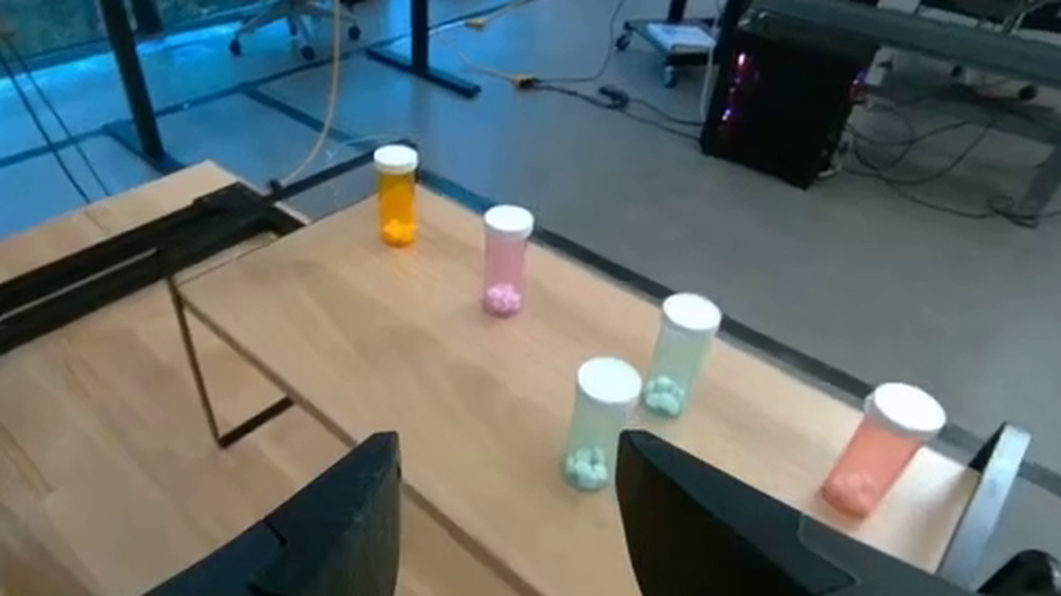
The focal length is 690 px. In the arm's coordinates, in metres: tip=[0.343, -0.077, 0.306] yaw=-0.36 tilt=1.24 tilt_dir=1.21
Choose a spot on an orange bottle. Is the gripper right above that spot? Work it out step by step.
Orange bottle: pixel (396, 195)
Spot straight below the gripper: below the picture
Gap right in the picture ≈ -0.049 m
Gap up in the picture ≈ 0.323 m
Picture right, in the arm's axes = (cos(yaw), sin(yaw)) = (cos(-0.36), sin(-0.36)) = (0.936, -0.352)
Picture up, in the arm's axes = (-sin(yaw), cos(yaw)) = (0.352, 0.936)
Move = gap right × picture right + gap up × picture up = -0.049 × (0.936, -0.352) + 0.323 × (0.352, 0.936) = (0.068, 0.320) m
Goal = tip + move = (0.343, -0.077) + (0.068, 0.320) = (0.411, 0.243) m
Length of the move = √(0.068² + 0.320²) = 0.327 m
Lined up (within 0.02 m)? 0.327 ≥ 0.02, so no
